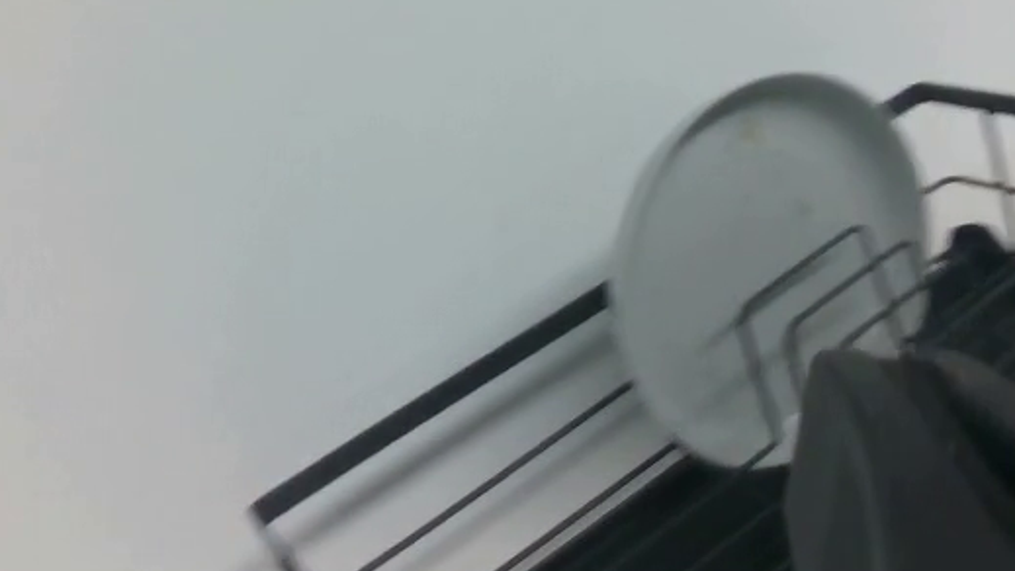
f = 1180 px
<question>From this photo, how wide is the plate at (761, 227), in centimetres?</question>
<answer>The plate at (761, 227) is roughly 17.5 centimetres across.</answer>
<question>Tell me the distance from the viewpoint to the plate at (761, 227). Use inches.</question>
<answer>The plate at (761, 227) sits 21.9 inches from the camera.</answer>
